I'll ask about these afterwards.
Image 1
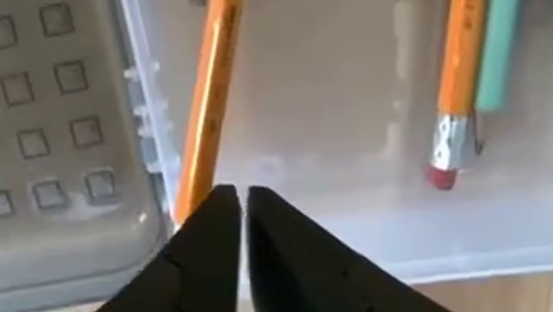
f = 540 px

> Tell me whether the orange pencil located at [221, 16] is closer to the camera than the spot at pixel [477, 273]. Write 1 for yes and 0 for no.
1
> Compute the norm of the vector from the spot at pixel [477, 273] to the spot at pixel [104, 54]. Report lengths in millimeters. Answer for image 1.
121 mm
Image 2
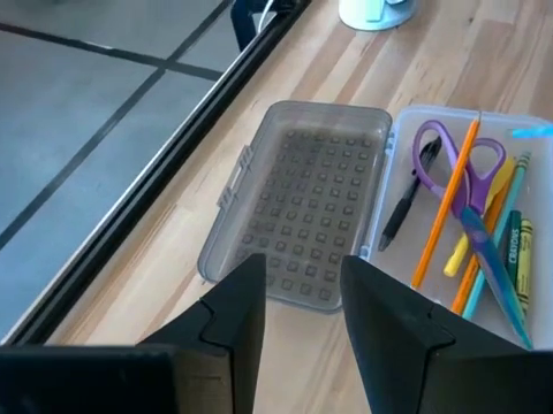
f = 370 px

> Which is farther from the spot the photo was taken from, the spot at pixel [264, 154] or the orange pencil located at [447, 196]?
The spot at pixel [264, 154]
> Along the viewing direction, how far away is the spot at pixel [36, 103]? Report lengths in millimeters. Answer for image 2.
2131 mm
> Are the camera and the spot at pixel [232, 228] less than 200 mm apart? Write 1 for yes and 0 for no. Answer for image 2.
0
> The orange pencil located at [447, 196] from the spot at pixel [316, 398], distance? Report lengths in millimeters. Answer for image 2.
191 mm
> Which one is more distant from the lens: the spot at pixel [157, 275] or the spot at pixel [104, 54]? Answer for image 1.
The spot at pixel [104, 54]
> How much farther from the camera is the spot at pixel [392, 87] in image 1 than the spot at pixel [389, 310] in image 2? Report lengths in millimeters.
70 mm
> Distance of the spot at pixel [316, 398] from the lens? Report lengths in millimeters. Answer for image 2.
272 mm
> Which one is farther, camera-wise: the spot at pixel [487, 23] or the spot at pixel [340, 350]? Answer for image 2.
The spot at pixel [487, 23]
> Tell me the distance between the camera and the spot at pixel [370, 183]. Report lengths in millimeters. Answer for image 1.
154 mm
